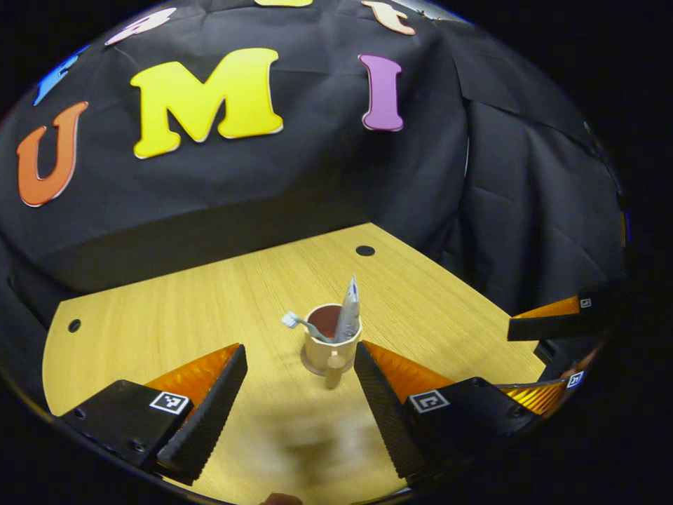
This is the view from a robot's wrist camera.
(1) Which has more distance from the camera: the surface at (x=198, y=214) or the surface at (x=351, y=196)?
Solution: The surface at (x=351, y=196).
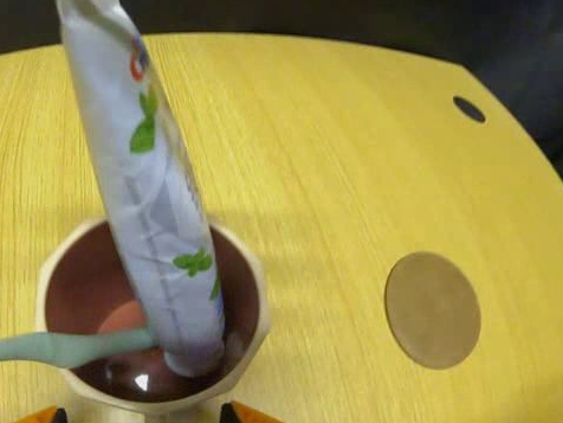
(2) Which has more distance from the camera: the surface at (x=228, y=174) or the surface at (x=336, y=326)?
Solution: The surface at (x=228, y=174).
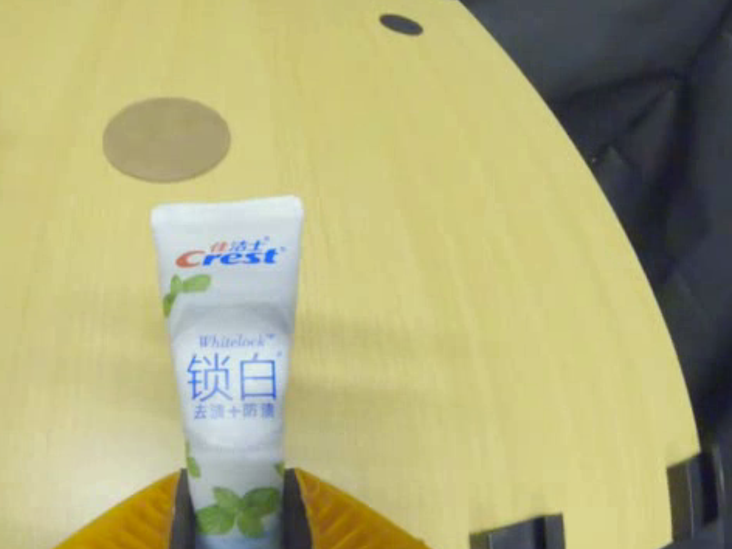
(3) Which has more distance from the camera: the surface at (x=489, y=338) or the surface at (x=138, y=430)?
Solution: The surface at (x=489, y=338).
